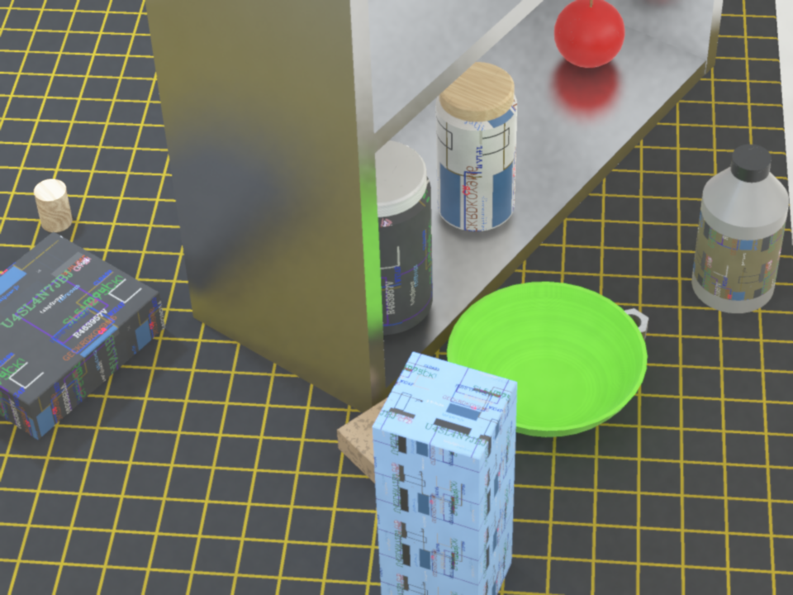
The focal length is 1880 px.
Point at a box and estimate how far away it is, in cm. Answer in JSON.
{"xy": [66, 330], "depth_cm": 147.7}
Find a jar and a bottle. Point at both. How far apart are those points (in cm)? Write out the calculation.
Jar: pixel (477, 149), depth ≈ 150.2 cm
Bottle: pixel (740, 234), depth ≈ 146.5 cm
Gap in the image plane ≈ 21.5 cm
Depth gap = 150.2 - 146.5 = 3.7 cm
Total distance = √(gap in the image plane² + depth gap²) = √(21.5² + 3.7²) = 21.8 cm
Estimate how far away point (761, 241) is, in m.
1.472
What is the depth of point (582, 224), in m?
1.605
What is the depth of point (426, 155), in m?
1.643
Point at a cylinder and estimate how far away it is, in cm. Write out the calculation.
Location: (53, 205)
Opposite edges: (47, 180), (58, 230)
Size in the image = √((58 - 47)² + (230 - 180)²) = 51 px
Physical size ≈ 4.4 cm
Depth = focal length · physical size / size in the image = 1880 · 4.4 / 51 = 162.2 cm
